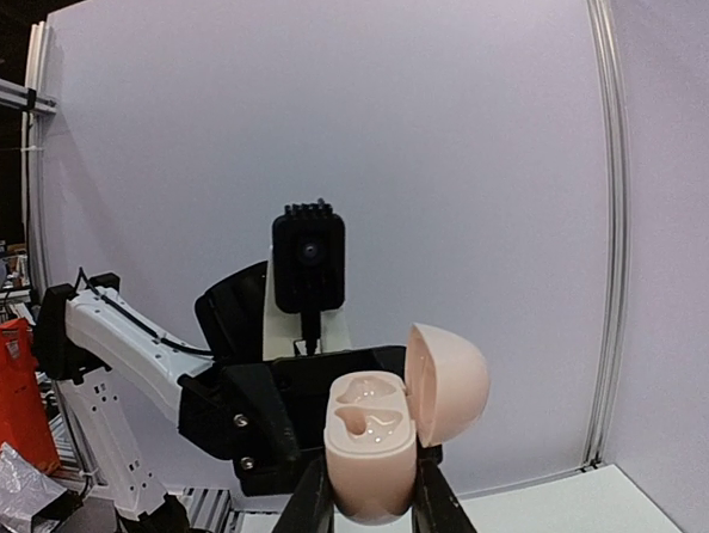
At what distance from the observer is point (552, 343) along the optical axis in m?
0.653

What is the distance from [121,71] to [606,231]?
0.888 m

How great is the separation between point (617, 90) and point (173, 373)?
2.528 feet

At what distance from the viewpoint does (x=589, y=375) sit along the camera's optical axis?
0.667 m

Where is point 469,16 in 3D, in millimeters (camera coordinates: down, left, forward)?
(-413, -187, 566)

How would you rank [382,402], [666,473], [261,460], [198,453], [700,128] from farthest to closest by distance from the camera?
1. [198,453]
2. [666,473]
3. [700,128]
4. [261,460]
5. [382,402]

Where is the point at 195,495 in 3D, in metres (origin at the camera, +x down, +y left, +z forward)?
(0.430, 0.303, 0.646)

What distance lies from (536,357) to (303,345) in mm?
557

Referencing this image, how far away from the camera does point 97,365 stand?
39.6 cm

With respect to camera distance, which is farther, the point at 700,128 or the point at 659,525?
the point at 659,525

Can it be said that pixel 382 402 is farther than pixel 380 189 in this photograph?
No

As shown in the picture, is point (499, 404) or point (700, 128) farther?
point (499, 404)

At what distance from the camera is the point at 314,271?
0.210 meters

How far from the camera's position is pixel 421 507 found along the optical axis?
0.239 ft

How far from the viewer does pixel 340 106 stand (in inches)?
22.98

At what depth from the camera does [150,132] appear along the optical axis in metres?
0.576

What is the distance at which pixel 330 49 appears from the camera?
569 mm

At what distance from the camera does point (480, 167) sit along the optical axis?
60.4 cm

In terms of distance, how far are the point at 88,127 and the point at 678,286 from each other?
3.239ft

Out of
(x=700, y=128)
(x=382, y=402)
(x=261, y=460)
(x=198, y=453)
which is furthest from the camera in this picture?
(x=198, y=453)

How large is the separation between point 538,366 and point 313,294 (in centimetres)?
58.7

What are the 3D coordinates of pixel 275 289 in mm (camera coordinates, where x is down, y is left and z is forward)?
(12, 41, 208)

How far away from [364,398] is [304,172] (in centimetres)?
54.2
